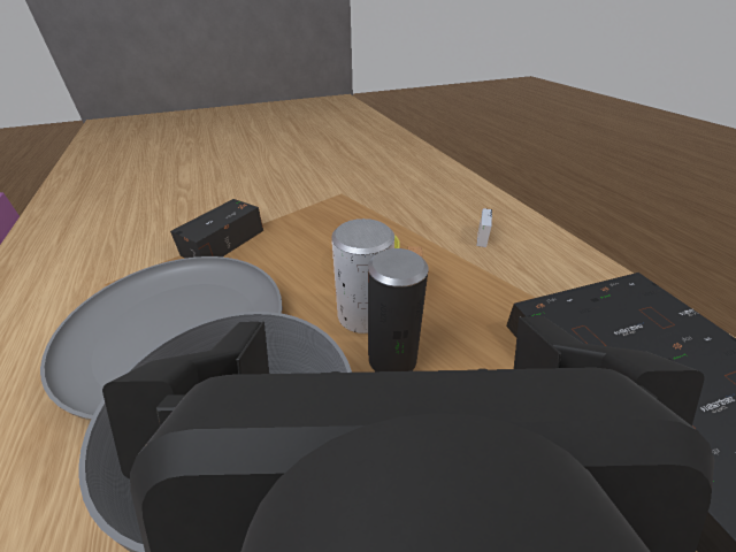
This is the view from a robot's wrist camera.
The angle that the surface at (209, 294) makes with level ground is 0°.
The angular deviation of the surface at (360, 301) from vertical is 0°.
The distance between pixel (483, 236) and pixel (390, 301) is 30.8 cm.
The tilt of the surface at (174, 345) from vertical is 1°.
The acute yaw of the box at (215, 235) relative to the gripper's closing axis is 57°.
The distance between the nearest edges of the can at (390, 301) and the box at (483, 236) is 24.0 cm.
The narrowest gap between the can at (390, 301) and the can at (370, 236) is 1.6 cm.
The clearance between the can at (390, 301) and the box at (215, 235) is 28.8 cm.
